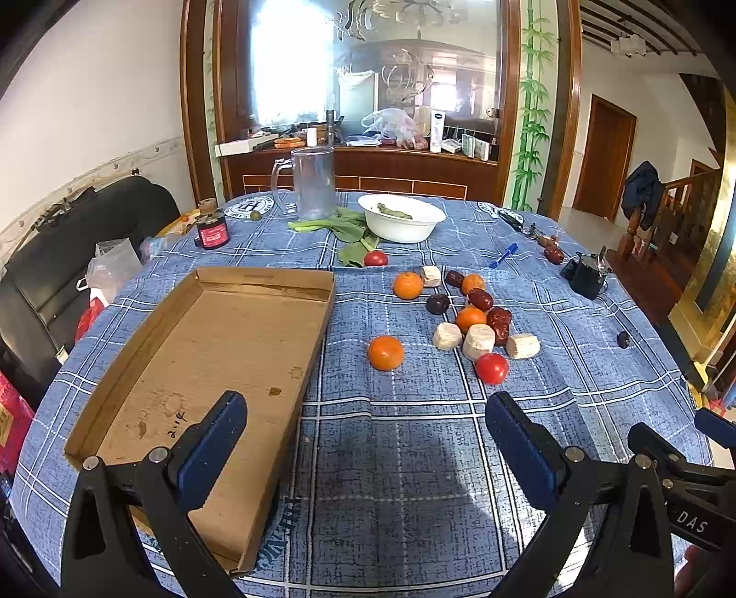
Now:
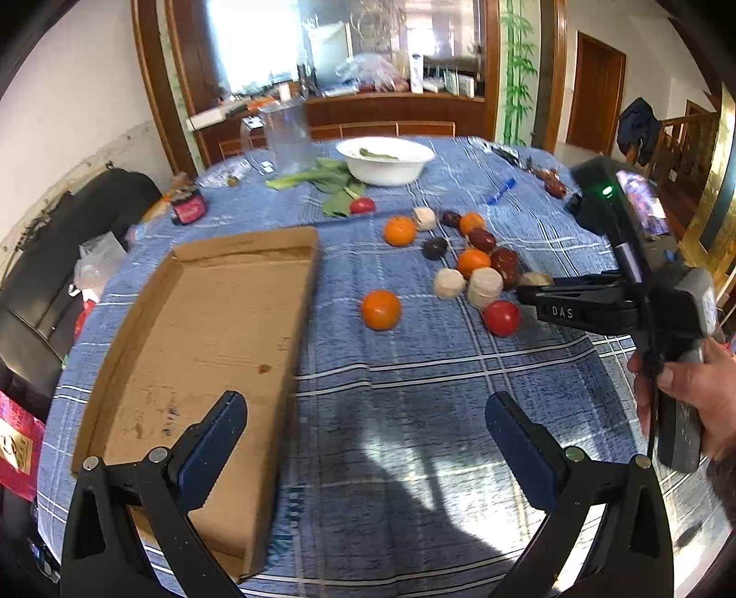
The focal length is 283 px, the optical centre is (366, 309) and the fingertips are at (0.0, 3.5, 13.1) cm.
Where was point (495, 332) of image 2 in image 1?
[485, 381]
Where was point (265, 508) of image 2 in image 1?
[262, 515]
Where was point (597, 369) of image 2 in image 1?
[576, 418]
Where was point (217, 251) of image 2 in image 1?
[237, 280]
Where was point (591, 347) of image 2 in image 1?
[571, 398]
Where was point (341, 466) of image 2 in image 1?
[336, 483]
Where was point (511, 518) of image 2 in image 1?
[490, 542]
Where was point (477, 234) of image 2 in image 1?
[476, 294]
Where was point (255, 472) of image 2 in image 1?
[257, 482]
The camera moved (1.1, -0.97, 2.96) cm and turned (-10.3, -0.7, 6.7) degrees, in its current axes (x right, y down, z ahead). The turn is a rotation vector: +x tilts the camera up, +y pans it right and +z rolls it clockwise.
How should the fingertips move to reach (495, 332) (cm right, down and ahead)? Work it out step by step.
Match in image 1: (485, 381)
Lens distortion: too large to triangulate
Depth by eye ≈ 21.5 cm
Right of the camera ≈ 10.6 cm
Down from the camera ≈ 1.9 cm
From the fingertips = (right, down, depth) - fingertips = (10.6, 1.9, 21.5) - (0.0, 3.5, 13.1) = (10.6, -1.6, 8.4) cm
Would closing now pinch that exact spot? no
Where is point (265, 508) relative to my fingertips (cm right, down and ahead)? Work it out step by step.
Match in image 1: (262, 515)
Lens distortion: significant, but it mostly cancels in the depth
Without the rotation = (262, 515) rotated by (10.3, 0.7, -6.7) degrees = (296, 454)
Shift in y = 454 - 508 = -54 px
Pixels from centre = 454 - 309 = 145 px
Depth = (focal length * move down - pixels from centre * move ahead) / shift = (283 * (-0.97) - 145 * 2.96) / (-54) = (-274.51 - 429.2) / (-54) = -703.71 / (-54) = 13.0 cm
Right of the camera ≈ -6.0 cm
Down from the camera ≈ 11.8 cm
From the fingertips = (right, down, depth) - fingertips = (-6.0, 11.8, 13.0) - (0.0, 3.5, 13.1) = (-6.0, 8.3, -0.1) cm
Would closing now pinch that exact spot? no
